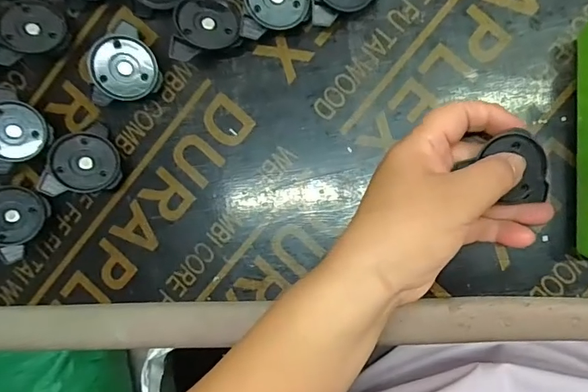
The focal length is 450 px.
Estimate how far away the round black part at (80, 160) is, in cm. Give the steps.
Edge pixels: (41, 174), (122, 174)
Physical size ≈ 5.8 cm
Size in the image = 122 − 41 = 81 px
Distance from the camera = focal length × physical size ÷ size in the image = 450 × 5.8 ÷ 81 = 32.2 cm
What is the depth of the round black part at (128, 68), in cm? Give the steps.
Edge pixels: (123, 21), (123, 102)
Physical size ≈ 5.7 cm
Size in the image = 102 − 21 = 81 px
Distance from the camera = focal length × physical size ÷ size in the image = 450 × 5.7 ÷ 81 = 31.7 cm
